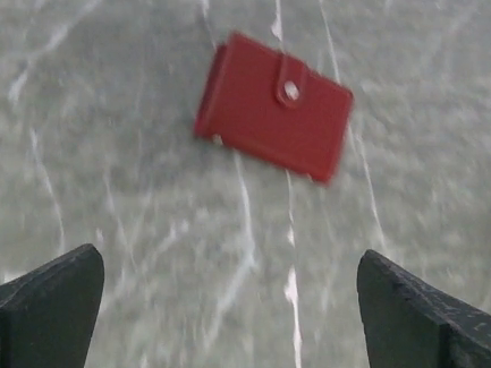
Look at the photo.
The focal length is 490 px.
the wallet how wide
Around 10.7 cm across.
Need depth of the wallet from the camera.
34.0 cm.
